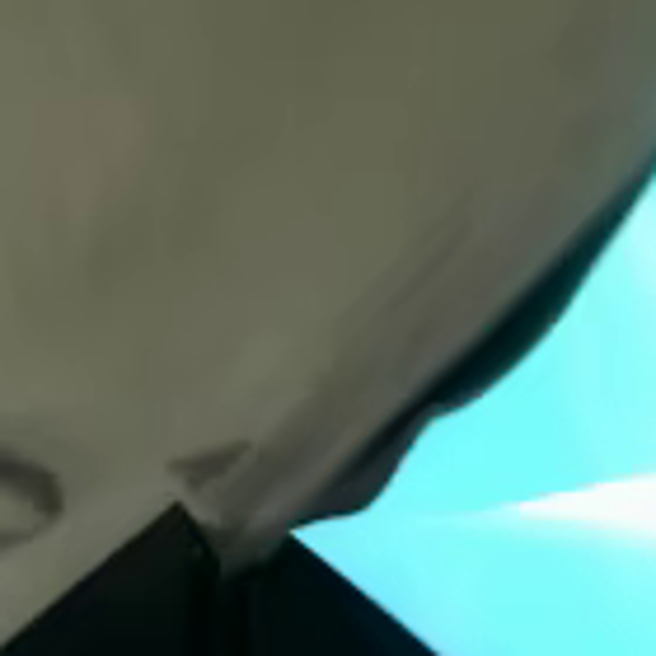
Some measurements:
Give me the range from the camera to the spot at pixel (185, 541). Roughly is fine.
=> ~0.14 m
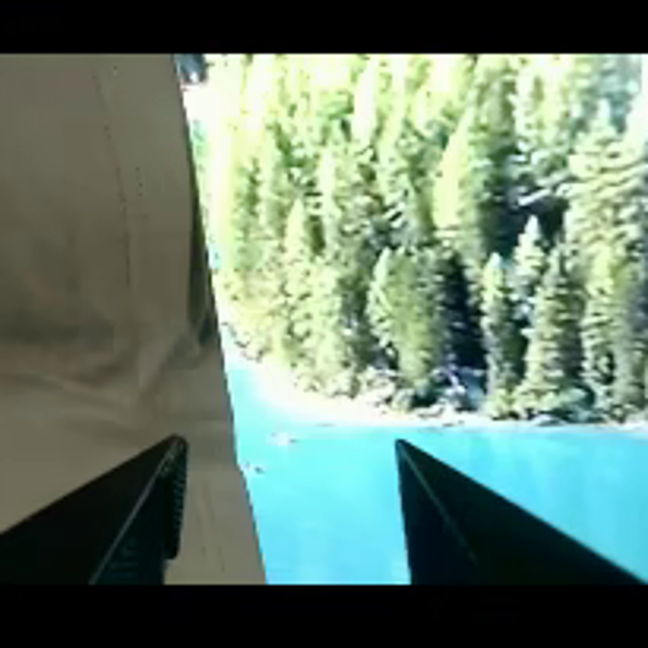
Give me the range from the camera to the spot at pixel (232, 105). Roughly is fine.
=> ~0.23 m
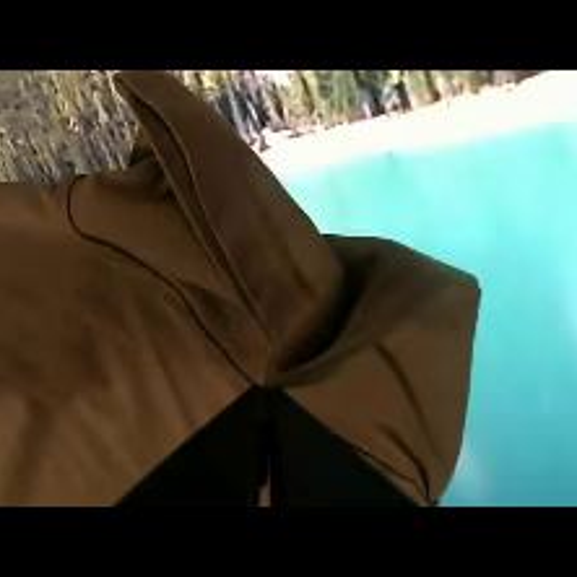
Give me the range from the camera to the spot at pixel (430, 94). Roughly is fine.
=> ~0.26 m
